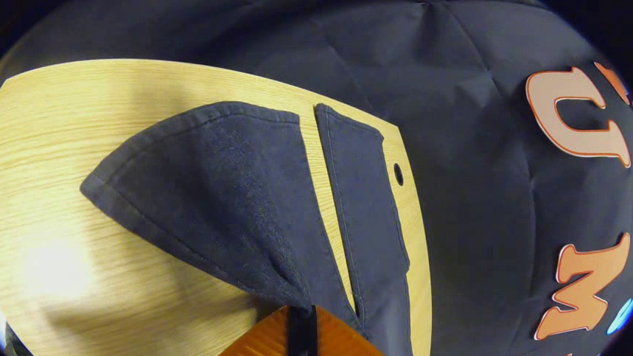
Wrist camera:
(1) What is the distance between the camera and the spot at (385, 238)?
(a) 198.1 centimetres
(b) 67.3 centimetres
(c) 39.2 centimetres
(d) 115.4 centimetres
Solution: (c) 39.2 centimetres
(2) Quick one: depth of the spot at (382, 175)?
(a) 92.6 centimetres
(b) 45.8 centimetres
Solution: (b) 45.8 centimetres
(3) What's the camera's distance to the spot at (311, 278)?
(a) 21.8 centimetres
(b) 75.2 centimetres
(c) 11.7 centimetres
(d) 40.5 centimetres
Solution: (a) 21.8 centimetres
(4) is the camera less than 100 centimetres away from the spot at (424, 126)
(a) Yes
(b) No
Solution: (a) Yes
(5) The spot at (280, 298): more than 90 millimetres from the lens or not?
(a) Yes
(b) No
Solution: (a) Yes
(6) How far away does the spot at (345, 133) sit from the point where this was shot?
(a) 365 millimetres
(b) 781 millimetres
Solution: (a) 365 millimetres
